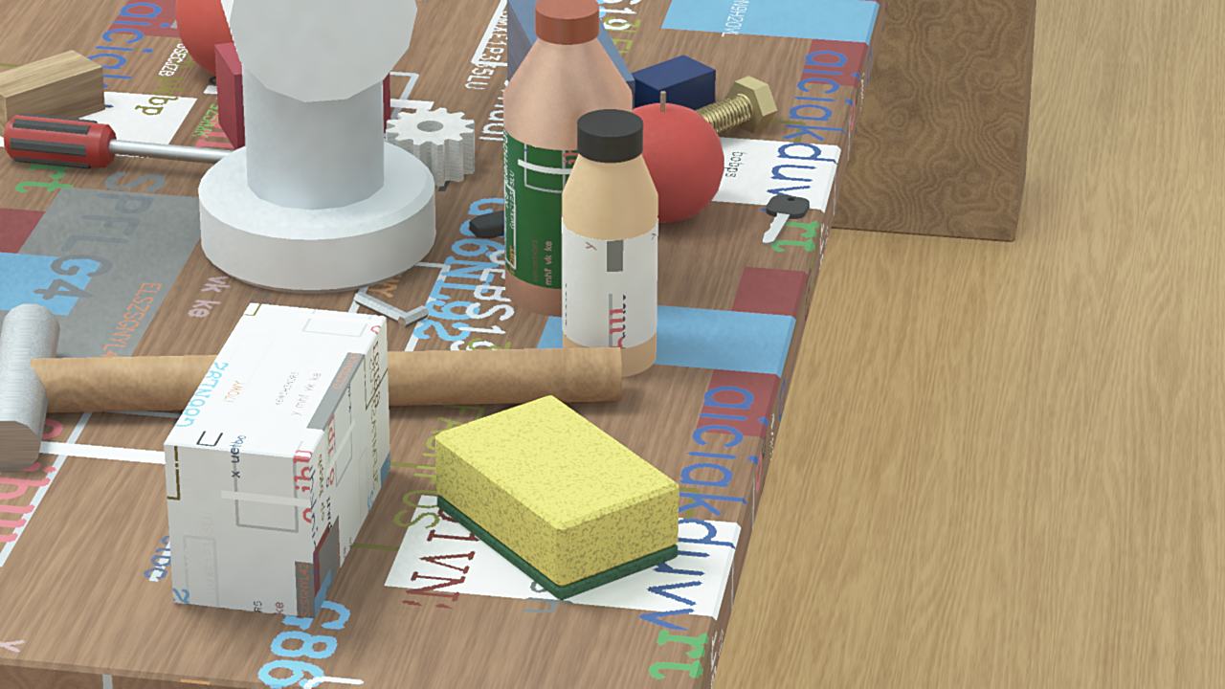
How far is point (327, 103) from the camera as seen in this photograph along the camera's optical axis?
1789mm

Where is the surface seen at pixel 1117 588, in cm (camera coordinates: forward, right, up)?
(305.3, 40.9, -19.7)

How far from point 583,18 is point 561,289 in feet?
0.438

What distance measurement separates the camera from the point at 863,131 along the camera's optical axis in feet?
11.708

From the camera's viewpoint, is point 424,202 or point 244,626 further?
point 424,202

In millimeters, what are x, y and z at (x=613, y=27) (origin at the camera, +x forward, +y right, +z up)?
(2096, 1, 177)

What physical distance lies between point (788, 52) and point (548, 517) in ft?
1.878

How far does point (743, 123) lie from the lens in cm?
197.0

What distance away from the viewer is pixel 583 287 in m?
1.720

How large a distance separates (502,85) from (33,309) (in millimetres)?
375

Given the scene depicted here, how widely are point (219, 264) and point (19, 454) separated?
0.203 m

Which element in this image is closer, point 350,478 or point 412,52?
point 350,478

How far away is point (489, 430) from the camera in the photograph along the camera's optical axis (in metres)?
1.621

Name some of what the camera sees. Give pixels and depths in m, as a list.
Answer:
- gear [436, 142]: 1.908 m
- hex key [390, 310]: 1.786 m

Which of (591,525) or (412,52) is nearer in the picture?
(591,525)

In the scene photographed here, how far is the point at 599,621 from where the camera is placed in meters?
1.555

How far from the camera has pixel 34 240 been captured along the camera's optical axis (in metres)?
1.861

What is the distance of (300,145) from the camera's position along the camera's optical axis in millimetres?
1798
